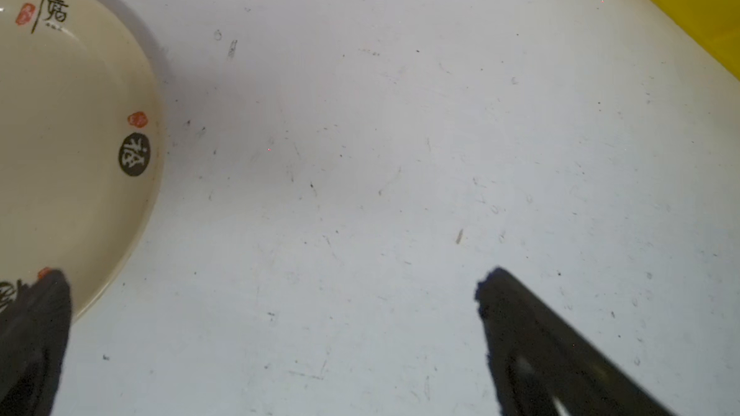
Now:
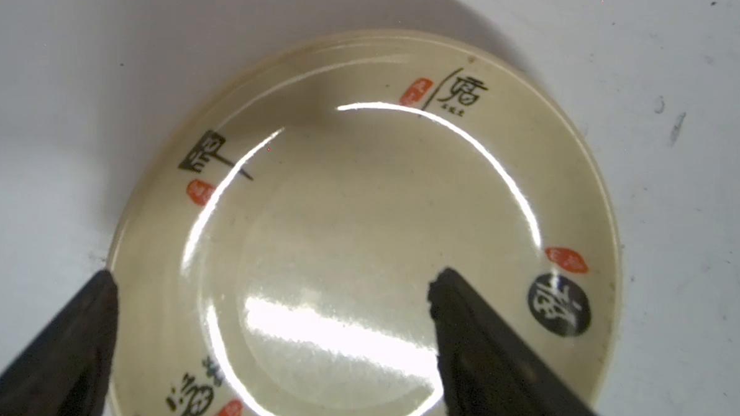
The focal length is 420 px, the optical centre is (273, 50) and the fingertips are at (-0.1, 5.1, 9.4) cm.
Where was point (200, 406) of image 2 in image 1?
out of view
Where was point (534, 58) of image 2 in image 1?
[129, 4]
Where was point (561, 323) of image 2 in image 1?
[137, 166]
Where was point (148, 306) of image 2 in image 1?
out of view
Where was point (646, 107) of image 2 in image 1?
[208, 36]
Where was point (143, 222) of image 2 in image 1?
out of view
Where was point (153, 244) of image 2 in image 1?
out of view
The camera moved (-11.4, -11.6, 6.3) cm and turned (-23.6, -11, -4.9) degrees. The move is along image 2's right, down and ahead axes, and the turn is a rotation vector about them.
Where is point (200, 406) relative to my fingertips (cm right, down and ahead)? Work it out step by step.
In image 1: out of view, so can't triangulate
Depth ≈ 12.6 cm
Right of the camera ≈ -2.2 cm
Down from the camera ≈ 10.0 cm
From the fingertips = (right, down, depth) - fingertips = (-2.2, 10.0, 12.6) - (-0.1, 5.1, 9.4) = (-2.1, 4.9, 3.2) cm
Would closing now pinch that exact spot? no
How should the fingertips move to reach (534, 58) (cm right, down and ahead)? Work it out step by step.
In image 1: (129, 4)
Lens distortion: small
Without the rotation = (129, 4) rotated by (23.6, 11, 4.9) degrees = (214, -195)
Parallax in x = 214 - 534 = -320 px
Pixels from centre = 214 - 273 = -59 px
Depth = (focal length * move right - pixels from centre * move ahead) / parallax = (420 * (-11.4) - (-59) * 6.3) / (-320) = (-4788 - (-371.7)) / (-320) = -4416.3 / (-320) = 13.8 cm
Right of the camera = (x - centre x) * depth / focal length = (534 - 273) * 13.8 / 420 = 8.6 cm
Down from the camera = (y - centre y) * depth / focal length = (58 - 50) * 13.8 / 420 = 0.3 cm
From the fingertips = (right, down, depth) - fingertips = (8.6, 0.3, 13.8) - (-0.1, 5.1, 9.4) = (8.7, -4.8, 4.4) cm
Would closing now pinch that exact spot? no
